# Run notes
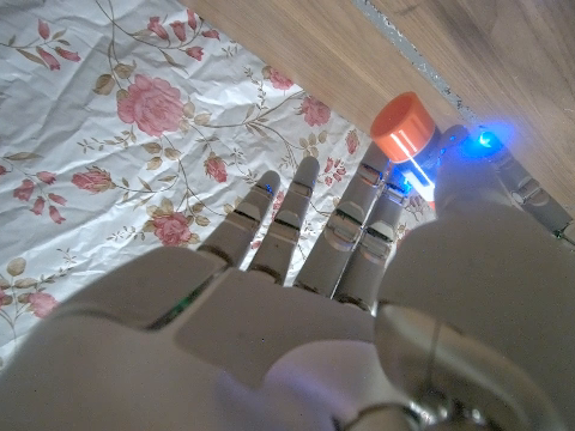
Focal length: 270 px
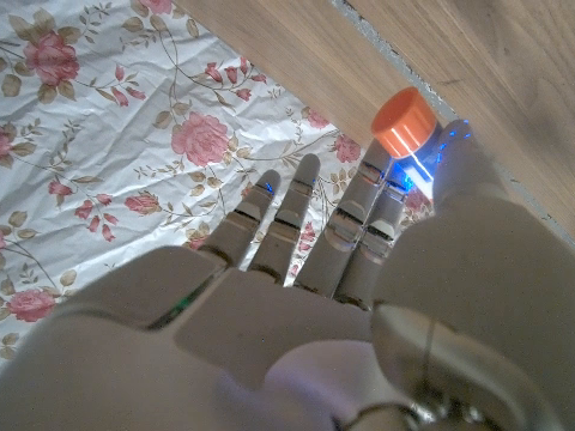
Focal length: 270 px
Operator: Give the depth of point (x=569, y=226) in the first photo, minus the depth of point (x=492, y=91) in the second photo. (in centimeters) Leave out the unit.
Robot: -3.4
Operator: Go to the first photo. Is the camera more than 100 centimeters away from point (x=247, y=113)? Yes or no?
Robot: No.
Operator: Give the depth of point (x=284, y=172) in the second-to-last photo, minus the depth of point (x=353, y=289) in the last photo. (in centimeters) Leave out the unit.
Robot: 39.7
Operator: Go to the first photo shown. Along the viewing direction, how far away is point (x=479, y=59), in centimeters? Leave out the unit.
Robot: 22.6
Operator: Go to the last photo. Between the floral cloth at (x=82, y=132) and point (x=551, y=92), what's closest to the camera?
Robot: point (x=551, y=92)
